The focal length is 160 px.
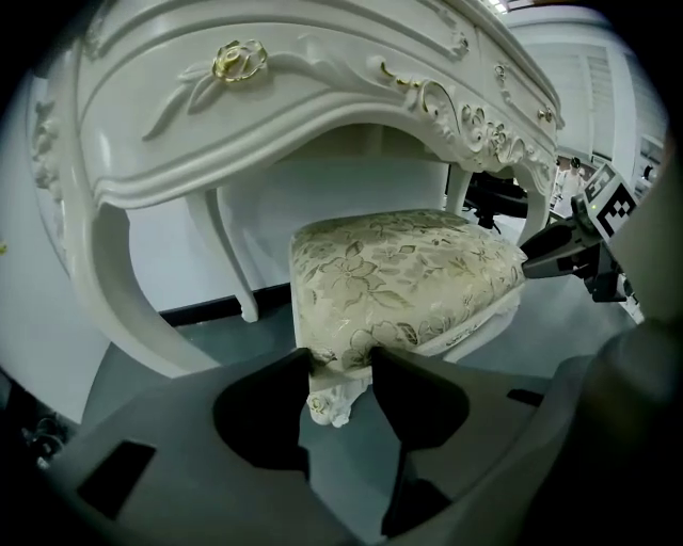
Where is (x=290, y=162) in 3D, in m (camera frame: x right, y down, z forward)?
(-0.156, -0.328, 0.432)

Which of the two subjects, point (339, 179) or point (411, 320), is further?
point (339, 179)

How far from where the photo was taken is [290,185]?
0.470 meters

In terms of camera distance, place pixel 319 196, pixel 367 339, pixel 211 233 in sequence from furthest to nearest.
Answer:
pixel 319 196
pixel 211 233
pixel 367 339

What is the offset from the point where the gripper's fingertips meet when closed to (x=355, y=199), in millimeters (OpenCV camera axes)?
(44, -305, 448)

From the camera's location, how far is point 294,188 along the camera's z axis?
47.8 centimetres

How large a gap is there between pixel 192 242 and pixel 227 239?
0.160 m

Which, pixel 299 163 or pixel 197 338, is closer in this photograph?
pixel 299 163

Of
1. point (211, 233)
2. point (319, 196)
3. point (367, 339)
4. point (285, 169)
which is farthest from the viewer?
point (319, 196)

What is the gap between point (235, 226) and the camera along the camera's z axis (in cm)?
48.2

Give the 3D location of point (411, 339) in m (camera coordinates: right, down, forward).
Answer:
(0.047, 0.048, 0.099)

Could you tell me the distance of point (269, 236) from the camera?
0.539 metres

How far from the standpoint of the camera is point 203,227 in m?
0.362

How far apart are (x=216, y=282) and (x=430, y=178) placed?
98.2 cm

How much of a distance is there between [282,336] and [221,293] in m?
0.317

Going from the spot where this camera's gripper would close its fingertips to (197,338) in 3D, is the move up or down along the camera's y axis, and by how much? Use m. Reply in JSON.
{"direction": "down", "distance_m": 0.241}

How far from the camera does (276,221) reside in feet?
1.707

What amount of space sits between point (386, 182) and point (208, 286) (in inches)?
31.96

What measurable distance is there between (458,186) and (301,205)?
2.082 ft

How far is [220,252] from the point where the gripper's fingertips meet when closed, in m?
0.491

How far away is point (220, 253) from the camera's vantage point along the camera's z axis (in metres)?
0.417

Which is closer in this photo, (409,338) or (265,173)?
(409,338)

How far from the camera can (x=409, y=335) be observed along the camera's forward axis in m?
0.099

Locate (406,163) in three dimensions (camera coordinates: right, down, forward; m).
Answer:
(0.245, -0.403, 0.528)

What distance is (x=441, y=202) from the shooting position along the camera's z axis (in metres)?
0.665

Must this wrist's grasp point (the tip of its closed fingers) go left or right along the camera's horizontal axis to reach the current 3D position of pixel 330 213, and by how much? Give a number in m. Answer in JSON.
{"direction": "left", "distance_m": 0.048}
